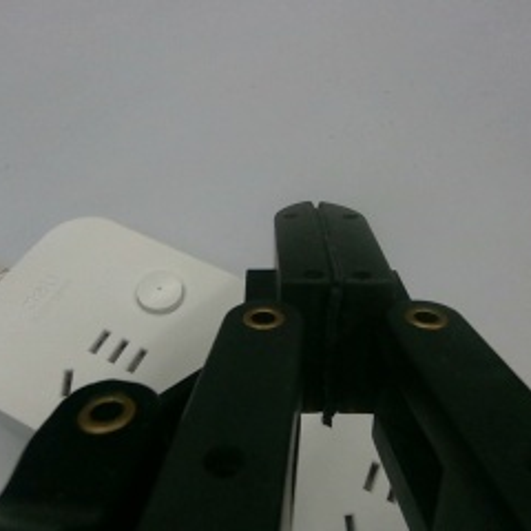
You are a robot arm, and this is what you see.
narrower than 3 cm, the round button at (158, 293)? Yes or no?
yes
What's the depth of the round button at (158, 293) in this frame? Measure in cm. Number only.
14.9
